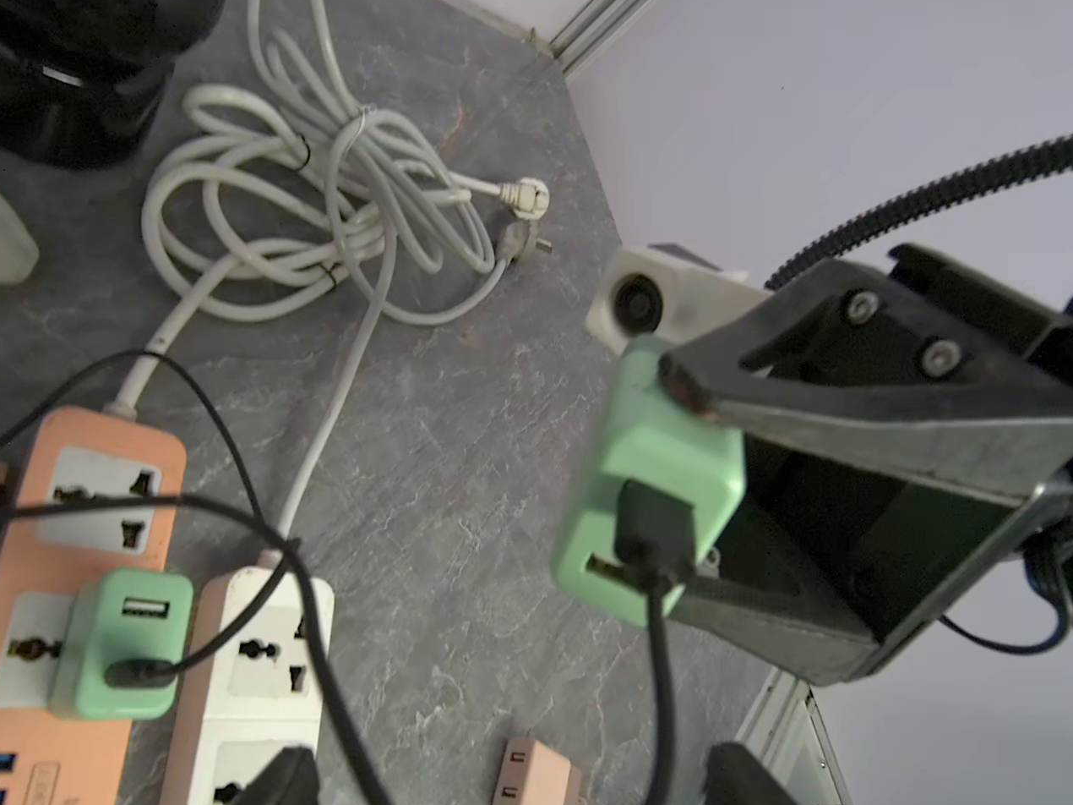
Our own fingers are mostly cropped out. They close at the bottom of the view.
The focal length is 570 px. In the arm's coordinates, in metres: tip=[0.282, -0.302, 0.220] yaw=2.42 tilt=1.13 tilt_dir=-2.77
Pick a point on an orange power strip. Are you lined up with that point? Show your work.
Orange power strip: pixel (97, 747)
Spot straight below the gripper: (149, 767)
Error right in the picture ≈ -0.025 m
Error up in the picture ≈ 0.006 m
Picture right, in the arm's axes = (cos(yaw), sin(yaw)) = (cos(2.42), sin(2.42)) = (-0.751, 0.661)
Picture up, in the arm's axes = (-sin(yaw), cos(yaw)) = (-0.661, -0.751)
Move = error right × picture right + error up × picture up = -0.025 × (-0.751, 0.661) + 0.006 × (-0.661, -0.751) = (0.015, -0.021) m
New position = tip + move = (0.282, -0.302) + (0.015, -0.021) = (0.297, -0.323) m
Distance to move = √(0.015² + (-0.021)²) = 0.026 m
Lined up (within 0.02 m)? 0.026 ≥ 0.02, so no
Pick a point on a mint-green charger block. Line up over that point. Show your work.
Mint-green charger block: pixel (634, 442)
Spot straight below the gripper: (149, 767)
Error right in the picture ≈ -0.001 m
Error up in the picture ≈ 0.046 m
Picture right, in the arm's axes = (cos(yaw), sin(yaw)) = (cos(2.42), sin(2.42)) = (-0.751, 0.661)
Picture up, in the arm's axes = (-sin(yaw), cos(yaw)) = (-0.661, -0.751)
Move = error right × picture right + error up × picture up = -0.001 × (-0.751, 0.661) + 0.046 × (-0.661, -0.751) = (-0.030, -0.035) m
New position = tip + move = (0.282, -0.302) + (-0.030, -0.035) = (0.252, -0.337) m
Distance to move = √((-0.030)² + (-0.035)²) = 0.046 m
Lined up before the move (within 0.02 m)? 0.046 ≥ 0.02, so no
